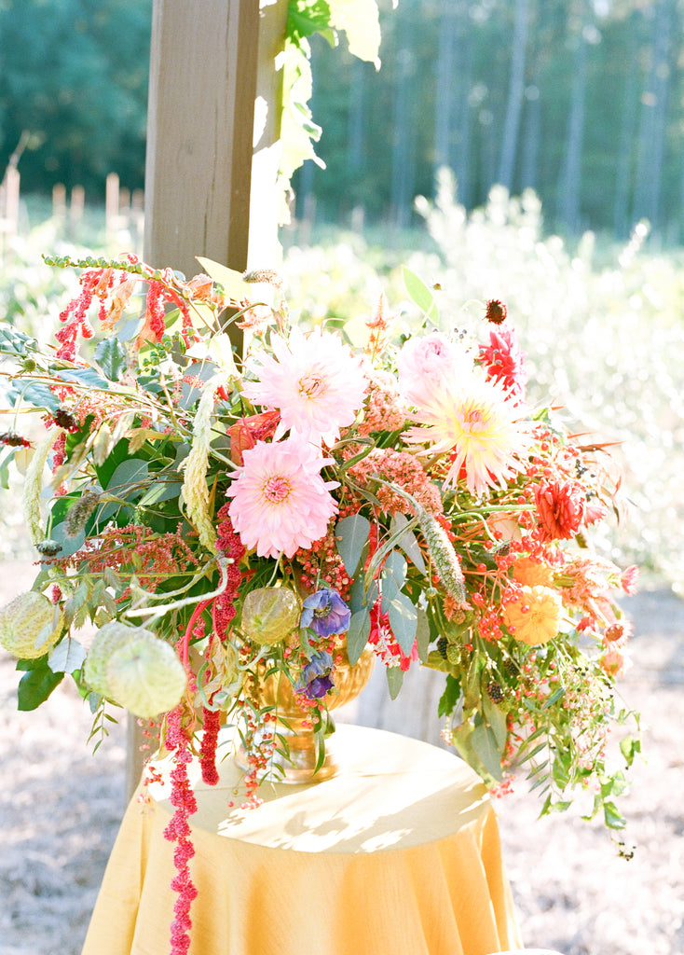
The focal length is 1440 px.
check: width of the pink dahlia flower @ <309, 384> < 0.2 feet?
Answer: no
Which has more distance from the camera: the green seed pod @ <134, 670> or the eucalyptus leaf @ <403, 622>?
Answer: the eucalyptus leaf
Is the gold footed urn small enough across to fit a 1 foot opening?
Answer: yes
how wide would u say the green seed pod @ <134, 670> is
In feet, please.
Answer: 0.2 feet
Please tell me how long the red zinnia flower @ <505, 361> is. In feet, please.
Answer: 0.3 feet
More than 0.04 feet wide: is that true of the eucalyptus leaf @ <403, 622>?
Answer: yes
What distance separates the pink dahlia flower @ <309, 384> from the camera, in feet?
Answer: 4.3 feet
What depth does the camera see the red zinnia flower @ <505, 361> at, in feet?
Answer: 4.9 feet
